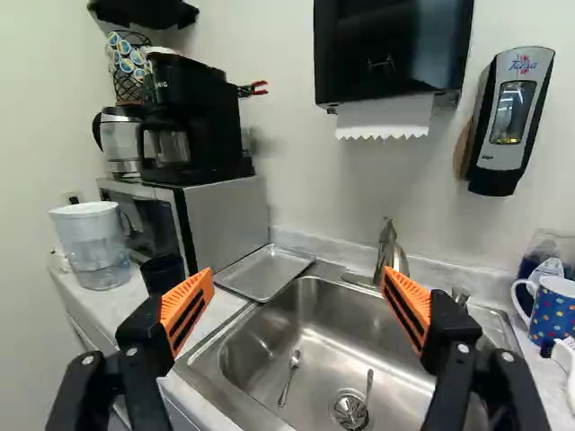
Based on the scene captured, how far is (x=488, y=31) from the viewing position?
0.468m

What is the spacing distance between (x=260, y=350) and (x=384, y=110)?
0.681 metres

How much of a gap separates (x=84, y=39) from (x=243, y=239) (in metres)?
0.957

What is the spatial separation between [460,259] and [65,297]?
135.4cm

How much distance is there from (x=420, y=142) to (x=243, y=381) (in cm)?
80.3

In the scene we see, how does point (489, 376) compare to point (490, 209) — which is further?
point (490, 209)

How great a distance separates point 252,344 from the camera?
0.564 m

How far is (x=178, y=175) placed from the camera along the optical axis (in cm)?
60.0

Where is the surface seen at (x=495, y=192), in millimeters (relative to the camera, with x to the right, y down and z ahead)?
(451, -72, 478)

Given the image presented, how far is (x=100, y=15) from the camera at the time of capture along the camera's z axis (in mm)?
763

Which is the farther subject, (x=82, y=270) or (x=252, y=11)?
(x=252, y=11)

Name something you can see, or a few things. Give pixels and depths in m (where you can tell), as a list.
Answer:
- dark cup (163,271)
- sink (323,342): 0.717 m
- tray (266,271): 0.762 m

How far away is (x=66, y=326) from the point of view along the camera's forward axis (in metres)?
0.842

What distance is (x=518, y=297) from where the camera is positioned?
512mm

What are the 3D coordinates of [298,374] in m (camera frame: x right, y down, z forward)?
(0.006, 0.444, 0.625)

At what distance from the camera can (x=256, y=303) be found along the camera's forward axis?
61.2cm

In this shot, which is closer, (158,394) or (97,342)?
(158,394)

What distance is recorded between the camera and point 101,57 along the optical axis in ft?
2.629
